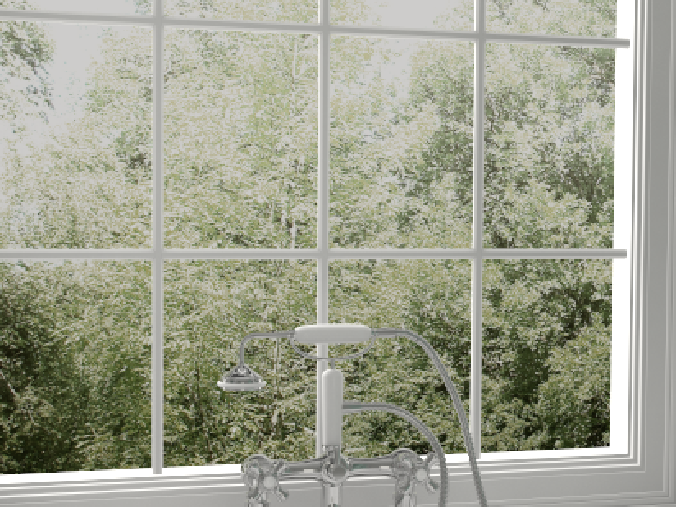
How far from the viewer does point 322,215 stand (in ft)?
11.1

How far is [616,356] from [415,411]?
17.0 feet

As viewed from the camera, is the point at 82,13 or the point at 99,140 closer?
the point at 82,13

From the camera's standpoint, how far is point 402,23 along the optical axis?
28.4ft

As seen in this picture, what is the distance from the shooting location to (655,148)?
355cm

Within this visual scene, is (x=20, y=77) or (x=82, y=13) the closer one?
(x=82, y=13)

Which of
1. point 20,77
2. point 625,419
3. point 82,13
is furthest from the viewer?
point 20,77

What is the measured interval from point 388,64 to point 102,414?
262cm

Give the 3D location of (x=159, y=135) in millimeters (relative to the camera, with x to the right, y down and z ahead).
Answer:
(-396, -264, 3288)

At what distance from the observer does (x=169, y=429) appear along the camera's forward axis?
8425 millimetres

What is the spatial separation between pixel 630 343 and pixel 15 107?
5.33 meters

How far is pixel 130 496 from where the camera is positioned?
3272 mm

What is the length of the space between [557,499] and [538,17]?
18.9ft

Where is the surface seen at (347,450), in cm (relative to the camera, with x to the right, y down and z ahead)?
(6, 117, 868)

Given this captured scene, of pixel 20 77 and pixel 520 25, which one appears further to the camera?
pixel 520 25

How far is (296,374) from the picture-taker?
8592 millimetres

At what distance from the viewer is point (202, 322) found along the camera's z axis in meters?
8.45

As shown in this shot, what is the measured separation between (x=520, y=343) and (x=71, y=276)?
2735mm

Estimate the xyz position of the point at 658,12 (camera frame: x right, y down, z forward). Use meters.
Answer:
(0.79, -0.59, 3.54)

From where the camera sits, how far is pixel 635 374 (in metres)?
3.56

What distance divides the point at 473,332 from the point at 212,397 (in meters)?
5.14

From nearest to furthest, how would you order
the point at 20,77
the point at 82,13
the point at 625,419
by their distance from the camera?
the point at 82,13
the point at 625,419
the point at 20,77

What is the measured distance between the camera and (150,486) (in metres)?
3.28
